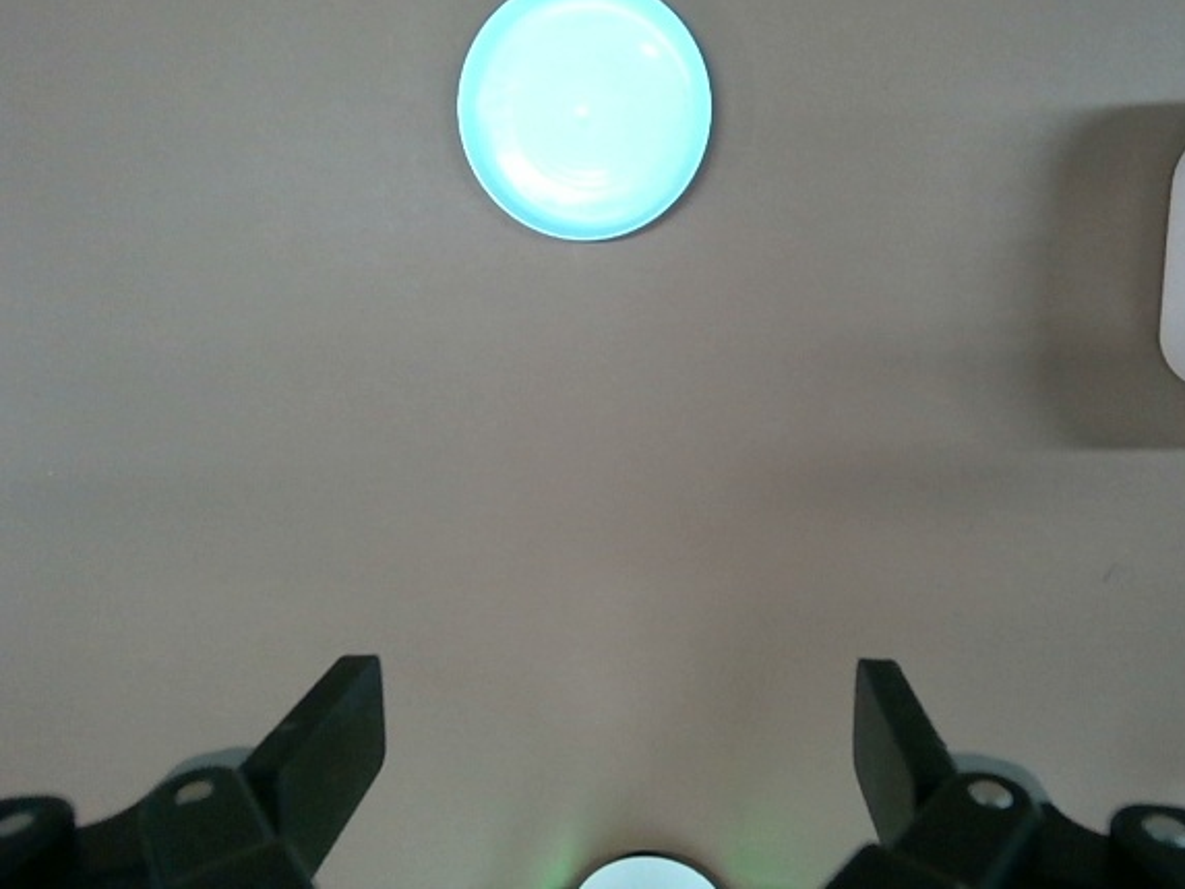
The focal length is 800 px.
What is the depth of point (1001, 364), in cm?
61.8
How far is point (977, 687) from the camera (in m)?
0.667
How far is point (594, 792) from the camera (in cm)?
70.1
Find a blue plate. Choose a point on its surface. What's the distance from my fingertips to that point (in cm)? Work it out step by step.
Where the fingertips would meet: pixel (618, 704), depth ≈ 16.4 cm
Blue plate: pixel (586, 92), depth ≈ 59.0 cm
Forward = object depth - fingertip depth = 59.0 - 16.4 = 42.6 cm
Right of the fingertips ≈ -5.0 cm
Down from the fingertips ≈ -29.1 cm
Distance = sqrt(forward^2 + right^2 + down^2) = sqrt(42.6^2 + (-5.0)^2 + (-29.1)^2) = 51.8 cm
